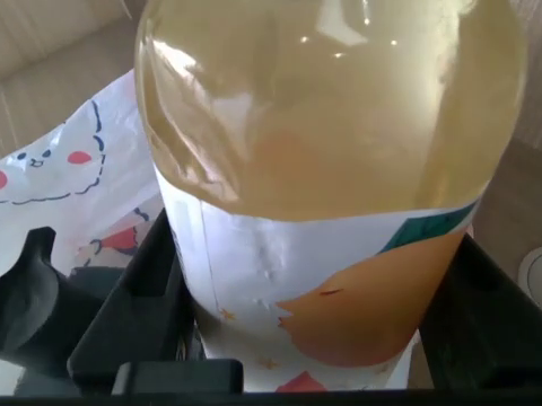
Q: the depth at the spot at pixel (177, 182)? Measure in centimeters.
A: about 6.9 centimeters
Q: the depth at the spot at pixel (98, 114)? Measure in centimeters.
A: about 19.0 centimeters
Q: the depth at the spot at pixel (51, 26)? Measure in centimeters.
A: about 48.1 centimeters
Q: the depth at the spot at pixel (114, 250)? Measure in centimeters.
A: about 26.3 centimeters
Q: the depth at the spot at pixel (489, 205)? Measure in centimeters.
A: about 26.1 centimeters
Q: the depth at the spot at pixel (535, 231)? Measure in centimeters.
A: about 24.3 centimeters
